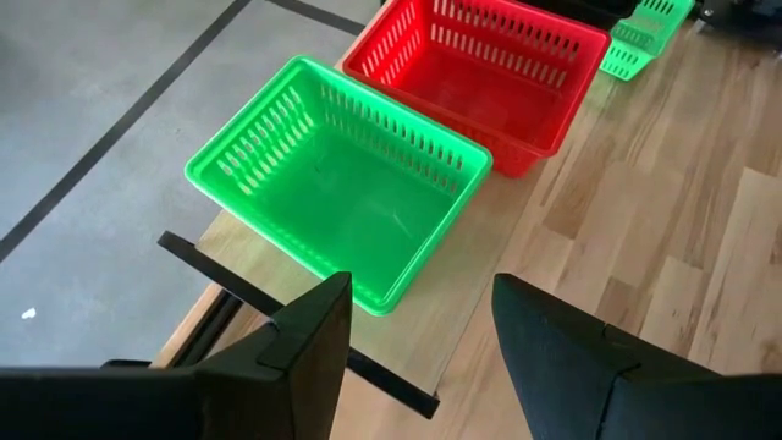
fingers to the green basket near <336, 190> forward along the gripper's axis (m):
0.188
end effector lateral offset to the green basket near <336, 190> (m):
0.053 to the left
